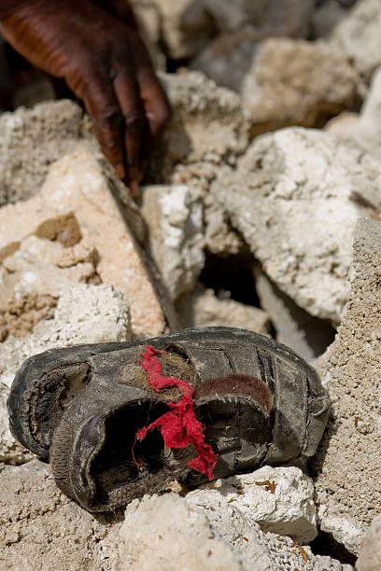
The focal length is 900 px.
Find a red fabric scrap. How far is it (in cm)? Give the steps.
Position in the image: (177, 417)
Edges: (145, 347), (209, 479)
Size in pixels = √((209 - 145)² + (479 - 347)²) = 147 px
Real size ≈ 8.2 cm
Depth = focal length × real size / size in pixels = 900 × 8.2 / 147 = 50.2 cm
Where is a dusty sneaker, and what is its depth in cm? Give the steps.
Position in the image: (165, 411)
Edges: (11, 425), (325, 397)
Size in pixels = √((325 - 11)² + (425 - 397)²) = 315 px
Real size ≈ 18.2 cm
Depth = focal length × real size / size in pixels = 900 × 18.2 / 315 = 52.0 cm
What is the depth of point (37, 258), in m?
0.617
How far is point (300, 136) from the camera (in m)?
0.685
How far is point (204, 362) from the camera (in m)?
0.516
